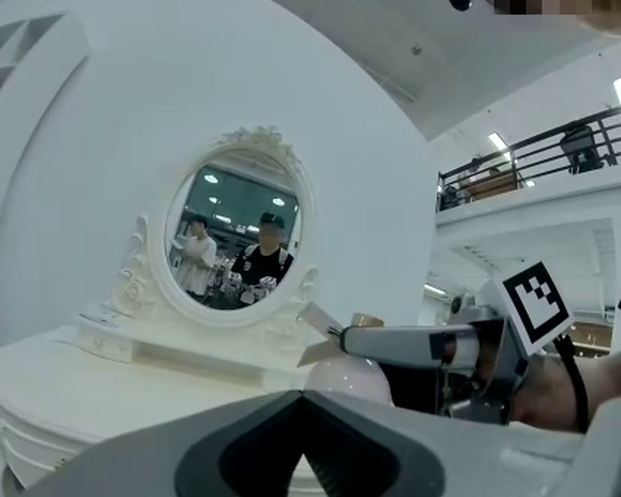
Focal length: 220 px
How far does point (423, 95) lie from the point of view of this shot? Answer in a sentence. From the lens, point (423, 95) is about 4.181 m away.
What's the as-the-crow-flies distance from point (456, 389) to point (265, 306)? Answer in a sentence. The vector from point (456, 389) to point (265, 306) has a length of 0.604 m.
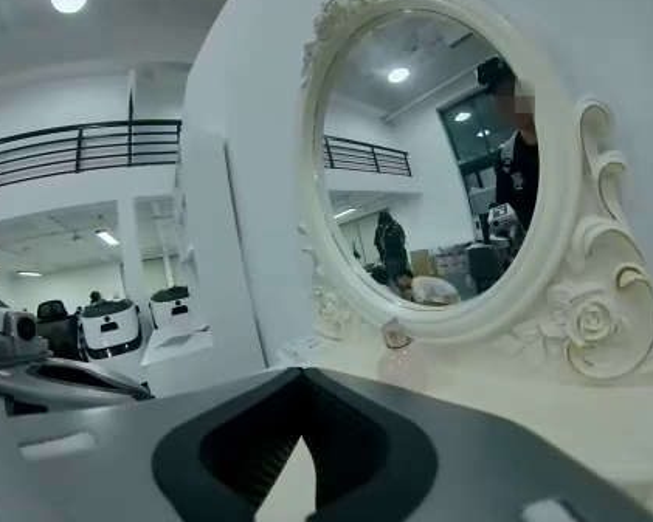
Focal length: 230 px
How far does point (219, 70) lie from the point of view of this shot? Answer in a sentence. From the lens, point (219, 70) is about 1.175 m away.
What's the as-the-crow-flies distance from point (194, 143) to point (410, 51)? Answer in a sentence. The vector from point (194, 143) to point (410, 51) has a length of 1.187 m.
